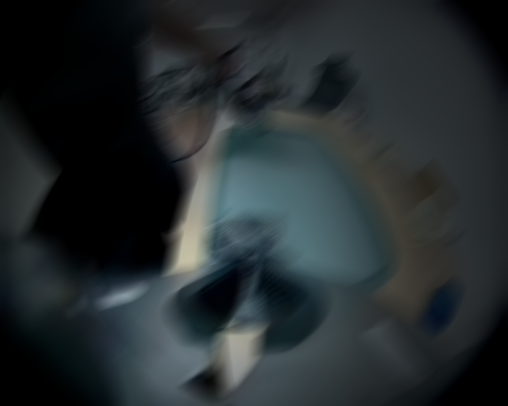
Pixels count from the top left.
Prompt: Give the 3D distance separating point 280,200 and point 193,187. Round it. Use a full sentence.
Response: As the crow flies, point 280,200 to point 193,187 is 12 cm.

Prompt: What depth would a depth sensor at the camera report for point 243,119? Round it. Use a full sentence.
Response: The estimated depth of point 243,119 from the camera is 30 cm.

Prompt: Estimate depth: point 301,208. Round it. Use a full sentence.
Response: The distance from the camera to point 301,208 comes out to 15 cm.

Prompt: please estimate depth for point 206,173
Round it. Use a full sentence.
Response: In this image, the depth of point 206,173 is roughly 18 cm.

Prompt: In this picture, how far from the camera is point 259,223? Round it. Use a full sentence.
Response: Seen from the camera, point 259,223 lies at a depth of 12 cm.

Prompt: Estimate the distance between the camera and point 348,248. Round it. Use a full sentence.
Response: In camera coordinates, point 348,248 has a depth of 12 cm.

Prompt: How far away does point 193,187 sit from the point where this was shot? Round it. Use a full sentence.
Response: Looking through the camera, point 193,187 is about 16 cm away.

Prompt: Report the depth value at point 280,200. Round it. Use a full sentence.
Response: Along the camera's viewing axis, point 280,200 is 16 cm out.

